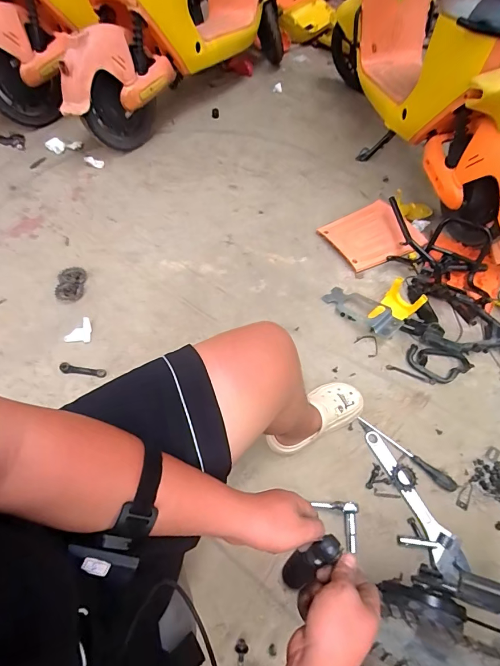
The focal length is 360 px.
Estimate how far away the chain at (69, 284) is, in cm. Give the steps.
Edge pixels: (71, 267), (71, 302)
Physical size: about 11.3 cm
Apparent size = 302 - 267 = 35 px
Distance from the camera = focal length * physical size / apparent size = 360 * 11.3 / 35 = 116.2 cm
